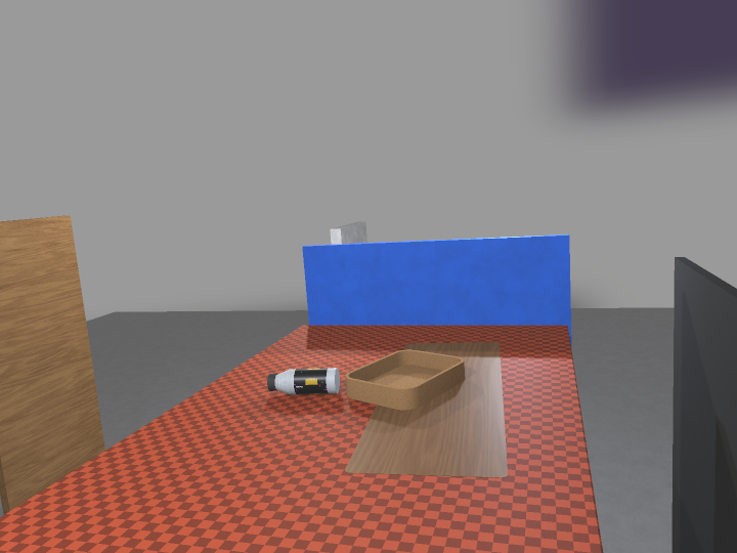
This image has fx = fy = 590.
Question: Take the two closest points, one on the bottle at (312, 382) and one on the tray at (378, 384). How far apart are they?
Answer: Approx. 1.7 centimeters.

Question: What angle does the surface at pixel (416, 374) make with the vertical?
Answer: Approx. 90 degrees.

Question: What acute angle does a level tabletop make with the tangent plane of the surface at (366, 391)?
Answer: Approx. 90 degrees.

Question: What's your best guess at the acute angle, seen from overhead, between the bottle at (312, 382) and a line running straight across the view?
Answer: Approx. 7 degrees.

